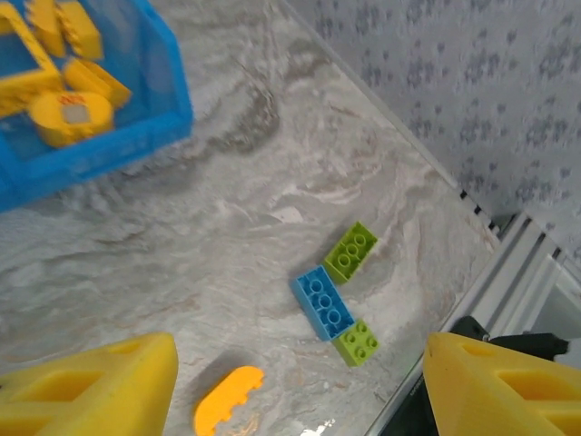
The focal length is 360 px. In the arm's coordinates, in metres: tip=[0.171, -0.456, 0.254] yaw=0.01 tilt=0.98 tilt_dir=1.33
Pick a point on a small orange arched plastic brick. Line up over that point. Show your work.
Small orange arched plastic brick: pixel (228, 413)
Going straight down, the gripper lands at: (198, 389)
Gap right in the picture ~ 0.020 m
Gap up in the picture ~ -0.017 m
Picture right, in the arm's axes = (cos(yaw), sin(yaw)) = (cos(0.01), sin(0.01)) = (1.000, 0.010)
Picture up, in the arm's axes = (-sin(yaw), cos(yaw)) = (-0.010, 1.000)
Move = gap right * picture right + gap up * picture up = 0.020 * (1.000, 0.010) + (-0.017) * (-0.010, 1.000) = (0.020, -0.017) m
Goal = tip + move = (0.171, -0.456) + (0.020, -0.017) = (0.191, -0.473) m
Length of the move = sqrt(0.020**2 + (-0.017)**2) = 0.026 m
Lined up before moving (within 0.02 m)? 0.026 >= 0.02, so no
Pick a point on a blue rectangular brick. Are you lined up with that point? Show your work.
Blue rectangular brick: pixel (324, 302)
Going straight down, the gripper lands at: (198, 389)
Gap right in the picture ~ 0.107 m
Gap up in the picture ~ 0.077 m
Picture right, in the arm's axes = (cos(yaw), sin(yaw)) = (cos(0.01), sin(0.01)) = (1.000, 0.010)
Picture up, in the arm's axes = (-sin(yaw), cos(yaw)) = (-0.010, 1.000)
Move = gap right * picture right + gap up * picture up = 0.107 * (1.000, 0.010) + 0.077 * (-0.010, 1.000) = (0.106, 0.078) m
Goal = tip + move = (0.171, -0.456) + (0.106, 0.078) = (0.277, -0.378) m
Length of the move = sqrt(0.106**2 + 0.078**2) = 0.132 m
Lined up (within 0.02 m)? 0.132 >= 0.02, so no
